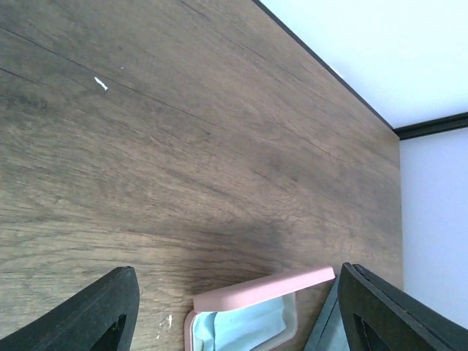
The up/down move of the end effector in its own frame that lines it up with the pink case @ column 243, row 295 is 12 centimeters down.
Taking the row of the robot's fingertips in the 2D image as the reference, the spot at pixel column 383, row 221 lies above it.
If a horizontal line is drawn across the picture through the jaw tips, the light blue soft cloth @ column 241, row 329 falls below it.
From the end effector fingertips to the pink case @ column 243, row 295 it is 16 centimeters.
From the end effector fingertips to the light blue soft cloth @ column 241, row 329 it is 27 centimeters.
